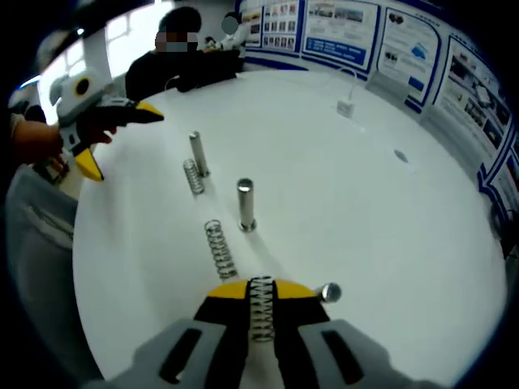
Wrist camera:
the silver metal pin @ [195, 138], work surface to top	58 mm.
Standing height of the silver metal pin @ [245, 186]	59 mm.
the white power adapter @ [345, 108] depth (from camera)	322 mm.
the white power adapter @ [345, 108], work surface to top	40 mm.
